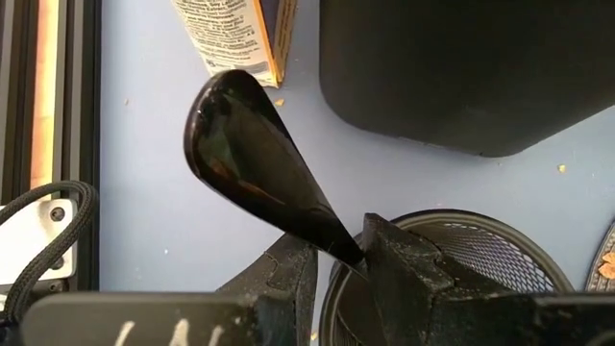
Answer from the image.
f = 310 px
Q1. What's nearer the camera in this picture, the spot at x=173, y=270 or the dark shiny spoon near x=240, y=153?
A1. the dark shiny spoon near x=240, y=153

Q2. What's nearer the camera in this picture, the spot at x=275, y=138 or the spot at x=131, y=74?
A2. the spot at x=275, y=138

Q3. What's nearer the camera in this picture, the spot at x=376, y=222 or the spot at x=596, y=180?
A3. the spot at x=376, y=222

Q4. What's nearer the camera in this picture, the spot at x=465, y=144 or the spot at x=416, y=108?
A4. the spot at x=416, y=108

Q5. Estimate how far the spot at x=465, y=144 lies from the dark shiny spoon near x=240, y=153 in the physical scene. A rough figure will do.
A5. 16cm

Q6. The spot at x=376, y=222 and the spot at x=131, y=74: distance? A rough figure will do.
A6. 22cm

